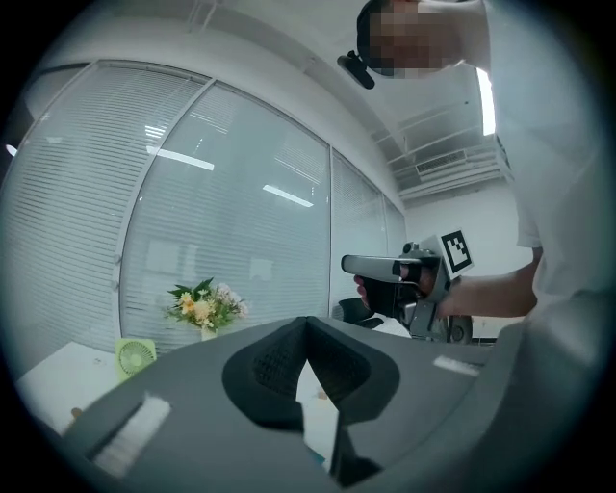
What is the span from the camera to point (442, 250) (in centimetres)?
14.9

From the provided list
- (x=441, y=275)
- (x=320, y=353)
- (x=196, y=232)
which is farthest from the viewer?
(x=196, y=232)

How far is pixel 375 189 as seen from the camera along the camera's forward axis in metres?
1.749

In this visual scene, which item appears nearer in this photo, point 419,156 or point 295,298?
point 295,298

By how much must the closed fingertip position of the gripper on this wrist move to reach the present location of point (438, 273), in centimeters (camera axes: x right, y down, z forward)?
(15.8, -1.8, 3.9)

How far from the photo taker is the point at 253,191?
697mm

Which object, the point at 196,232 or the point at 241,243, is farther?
the point at 241,243

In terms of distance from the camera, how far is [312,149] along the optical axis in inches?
40.79

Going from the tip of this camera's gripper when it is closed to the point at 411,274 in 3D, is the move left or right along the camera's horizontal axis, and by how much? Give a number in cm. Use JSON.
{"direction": "right", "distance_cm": 12.9}

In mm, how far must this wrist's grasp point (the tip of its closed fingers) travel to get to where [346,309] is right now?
875

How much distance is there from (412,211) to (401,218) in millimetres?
457

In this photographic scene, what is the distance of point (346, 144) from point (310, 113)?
54.9cm

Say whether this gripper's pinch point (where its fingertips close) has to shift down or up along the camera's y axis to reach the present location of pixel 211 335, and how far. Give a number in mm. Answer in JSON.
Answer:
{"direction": "down", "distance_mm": 230}

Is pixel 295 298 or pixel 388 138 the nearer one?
pixel 295 298

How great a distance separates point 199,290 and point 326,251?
0.756 metres

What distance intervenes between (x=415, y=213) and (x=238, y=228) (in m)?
3.112

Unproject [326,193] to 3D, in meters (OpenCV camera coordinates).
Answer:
(0.133, -0.408, 1.063)

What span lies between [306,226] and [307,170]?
0.425 m

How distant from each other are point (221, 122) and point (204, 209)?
0.540 metres

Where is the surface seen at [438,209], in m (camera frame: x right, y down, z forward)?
(2.467, -0.711, 2.194)

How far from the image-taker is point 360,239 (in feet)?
4.194

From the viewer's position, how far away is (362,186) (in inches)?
58.57

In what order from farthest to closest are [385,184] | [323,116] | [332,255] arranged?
1. [385,184]
2. [323,116]
3. [332,255]

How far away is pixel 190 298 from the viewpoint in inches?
13.59

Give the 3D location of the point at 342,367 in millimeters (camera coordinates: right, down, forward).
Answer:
(18, 68, 66)

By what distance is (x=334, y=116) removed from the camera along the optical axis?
138.5cm

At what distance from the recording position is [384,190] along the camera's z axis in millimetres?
1933
